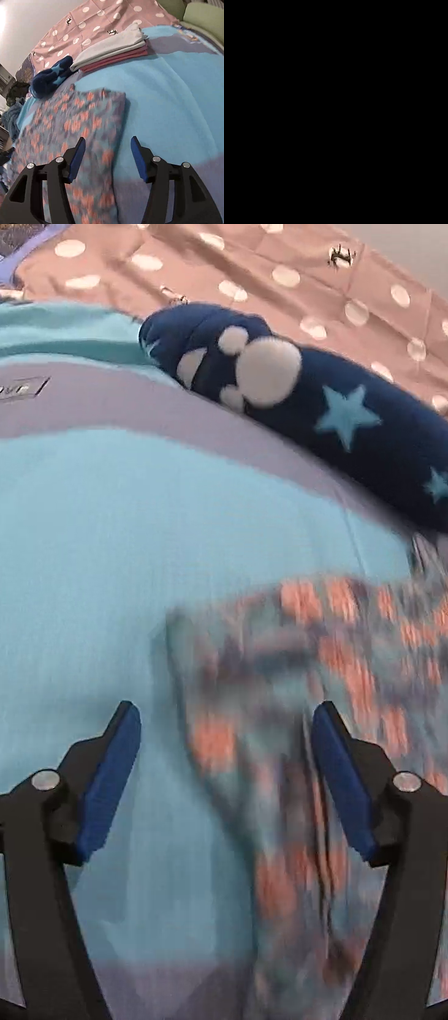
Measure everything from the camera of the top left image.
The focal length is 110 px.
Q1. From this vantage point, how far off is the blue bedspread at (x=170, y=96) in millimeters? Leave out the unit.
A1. 142

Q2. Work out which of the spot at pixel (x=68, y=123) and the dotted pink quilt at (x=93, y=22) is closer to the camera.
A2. spot at pixel (x=68, y=123)

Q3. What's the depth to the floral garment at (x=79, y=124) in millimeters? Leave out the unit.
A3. 181

